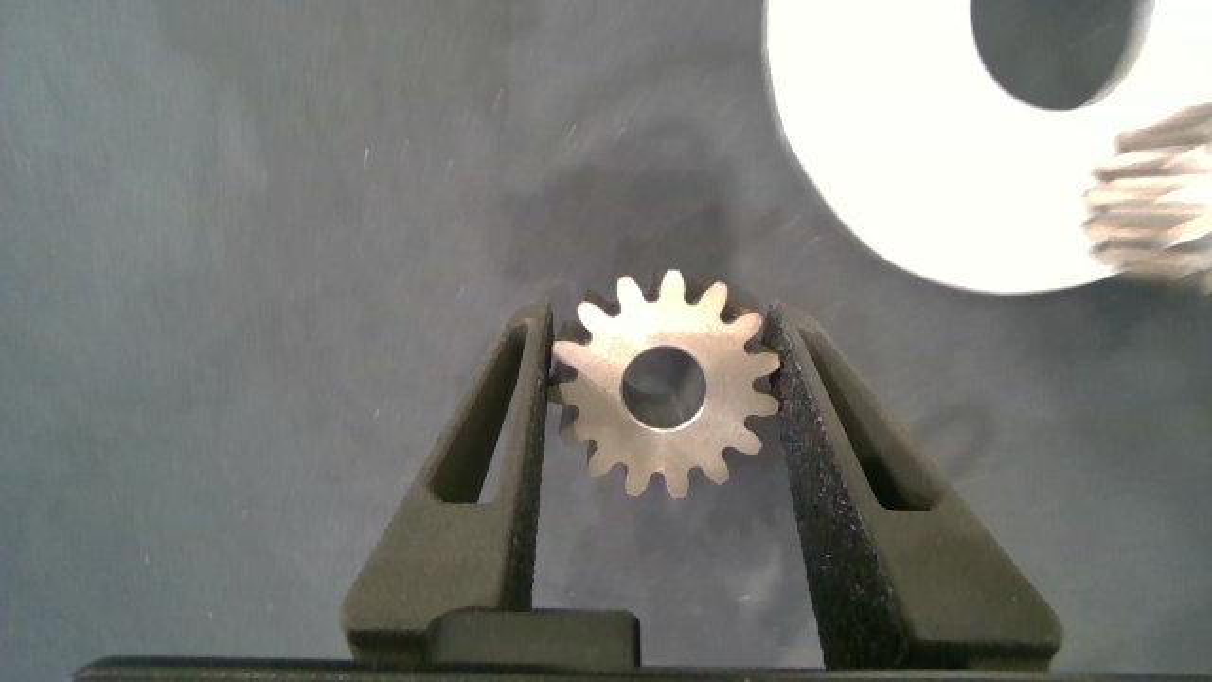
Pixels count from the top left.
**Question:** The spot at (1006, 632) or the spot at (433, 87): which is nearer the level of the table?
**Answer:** spot at (433, 87)

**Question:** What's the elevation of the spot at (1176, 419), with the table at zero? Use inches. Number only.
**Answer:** 0.0

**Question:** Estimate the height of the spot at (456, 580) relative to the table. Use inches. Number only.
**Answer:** 4.2

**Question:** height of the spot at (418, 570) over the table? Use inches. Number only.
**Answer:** 4.2

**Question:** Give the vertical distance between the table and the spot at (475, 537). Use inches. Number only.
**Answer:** 4.0

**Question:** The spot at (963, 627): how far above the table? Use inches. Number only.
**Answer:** 4.4

